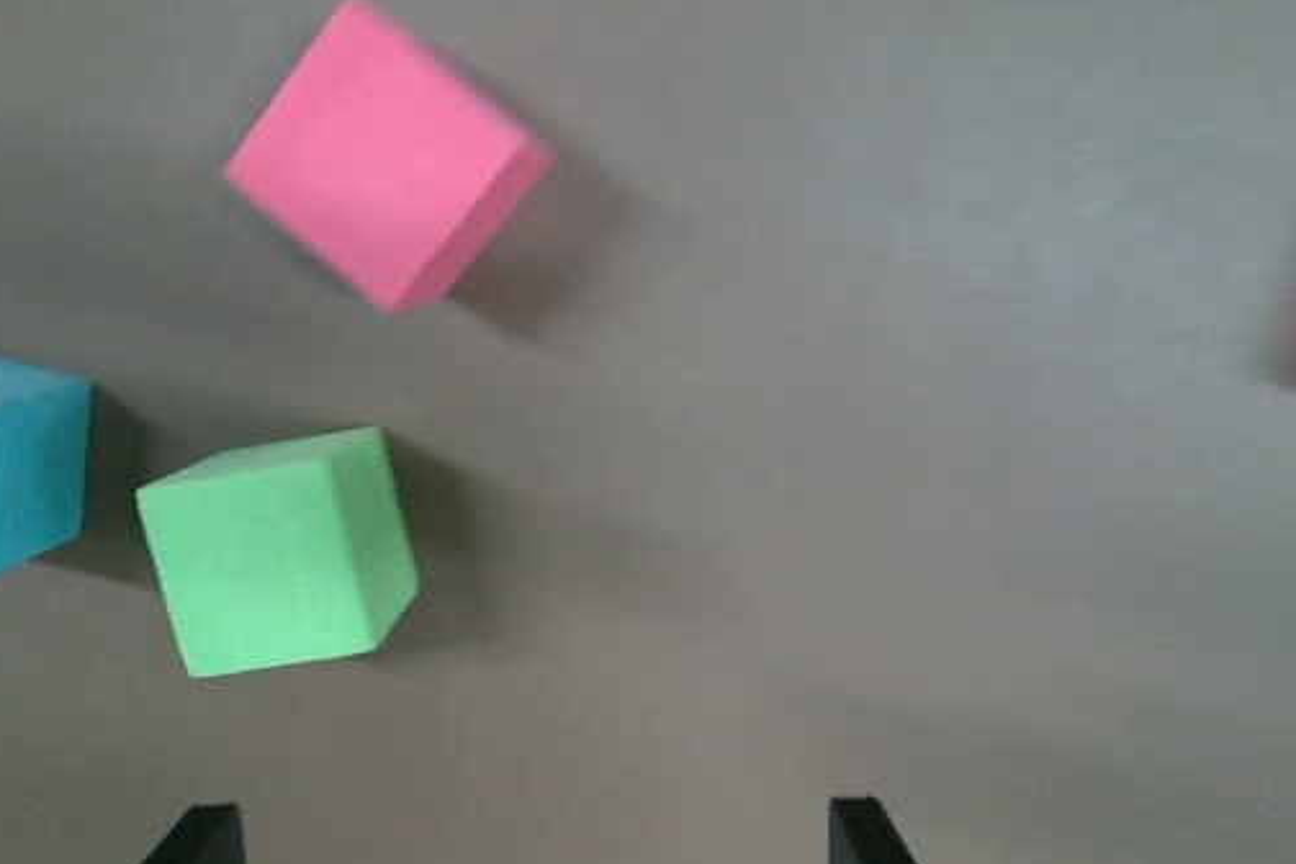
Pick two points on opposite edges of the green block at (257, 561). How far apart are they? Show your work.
Physical size ≈ 7.8 cm
Endpoints: (161, 586), (405, 525)
Size in pixels = √((405 - 161)² + (586 - 525)²) = 252 px
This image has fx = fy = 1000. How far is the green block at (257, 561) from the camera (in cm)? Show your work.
Distance from the camera = focal length × physical size / size in pixels = 1000 × 7.8 / 252 = 31.0 cm
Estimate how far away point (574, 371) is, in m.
0.33
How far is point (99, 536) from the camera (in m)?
0.36
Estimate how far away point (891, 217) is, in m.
0.31
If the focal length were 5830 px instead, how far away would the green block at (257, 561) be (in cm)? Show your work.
Distance from the camera = focal length × physical size / size in pixels = 5830 × 7.8 / 252 = 180.5 cm
